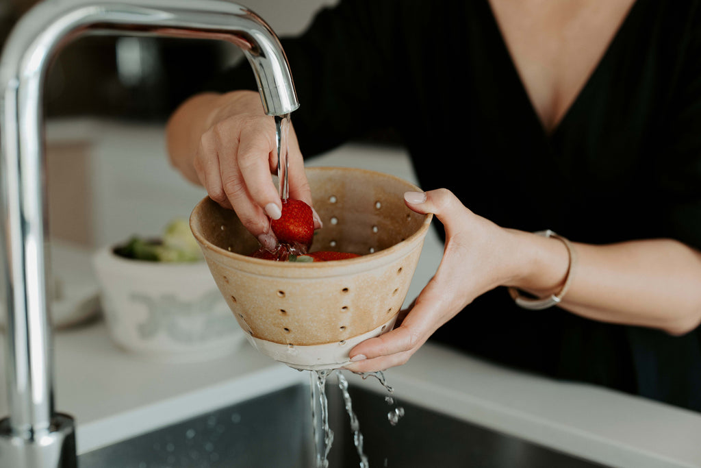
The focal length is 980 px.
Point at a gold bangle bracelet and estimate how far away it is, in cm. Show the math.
Location: (565, 286)
Endpoints: (530, 310), (571, 242)
Apparent span = √((571 - 530)² + (310 - 242)²) = 79 px
Physical span ≈ 6.3 cm
Depth = focal length · physical span / apparent span = 980 · 6.3 / 79 = 78.2 cm
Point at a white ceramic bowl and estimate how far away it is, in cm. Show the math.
Location: (164, 308)
Endpoints: (96, 275), (239, 345)
Apparent span = √((239 - 96)² + (345 - 275)²) = 159 px
Physical span ≈ 14.2 cm
Depth = focal length · physical span / apparent span = 980 · 14.2 / 159 = 87.5 cm
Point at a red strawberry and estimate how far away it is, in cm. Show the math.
Location: (331, 255)
Endpoints: (308, 255), (359, 255)
Apparent span = 359 - 308 = 51 px
Physical span ≈ 3.4 cm
Depth = focal length · physical span / apparent span = 980 · 3.4 / 51 = 65.3 cm
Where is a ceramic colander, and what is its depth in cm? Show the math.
Location: (320, 288)
Endpoints: (232, 309), (432, 216)
Apparent span = √((432 - 232)² + (309 - 216)²) = 221 px
Physical span ≈ 13.3 cm
Depth = focal length · physical span / apparent span = 980 · 13.3 / 221 = 59.0 cm
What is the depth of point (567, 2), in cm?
90.9
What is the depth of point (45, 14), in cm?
49.8
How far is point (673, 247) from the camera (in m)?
0.822
